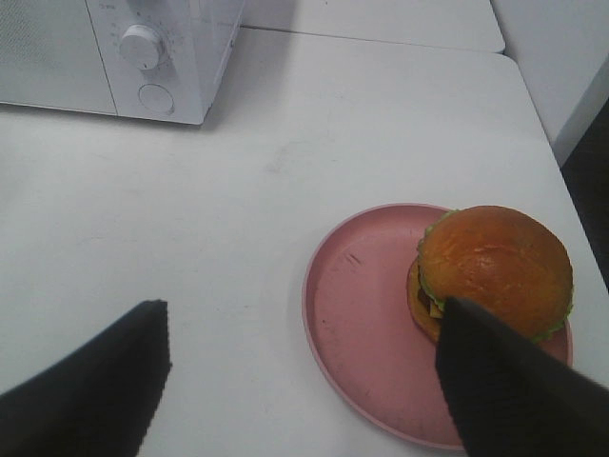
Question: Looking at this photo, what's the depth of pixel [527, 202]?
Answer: About 0.501 metres.

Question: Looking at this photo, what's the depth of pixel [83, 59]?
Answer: About 0.468 metres.

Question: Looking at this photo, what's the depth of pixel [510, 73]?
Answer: About 0.660 metres.

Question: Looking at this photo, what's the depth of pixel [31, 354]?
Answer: About 0.361 metres.

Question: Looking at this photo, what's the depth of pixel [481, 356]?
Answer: About 0.098 metres.

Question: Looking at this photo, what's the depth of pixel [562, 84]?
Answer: About 0.556 metres.

